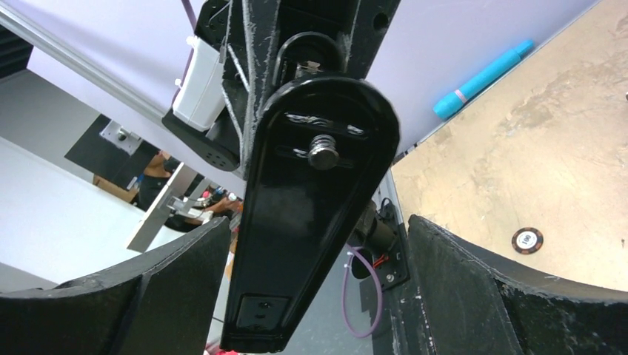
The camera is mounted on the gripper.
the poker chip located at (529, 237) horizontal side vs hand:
right
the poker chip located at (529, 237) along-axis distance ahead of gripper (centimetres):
16.4
